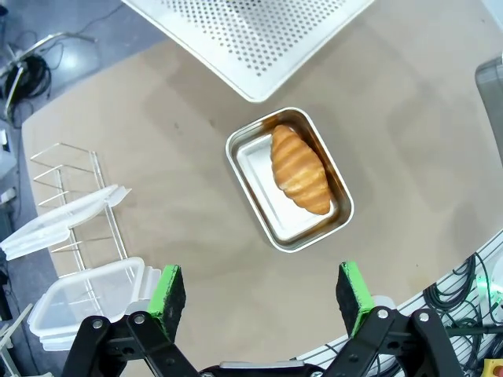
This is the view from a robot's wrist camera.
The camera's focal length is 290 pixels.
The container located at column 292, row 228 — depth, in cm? 42.6 cm
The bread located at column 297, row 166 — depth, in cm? 39.0 cm
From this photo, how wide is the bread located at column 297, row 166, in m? 0.070 m
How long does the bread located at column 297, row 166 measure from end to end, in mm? 123 mm
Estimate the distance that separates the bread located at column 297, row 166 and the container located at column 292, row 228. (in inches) 3.8 in
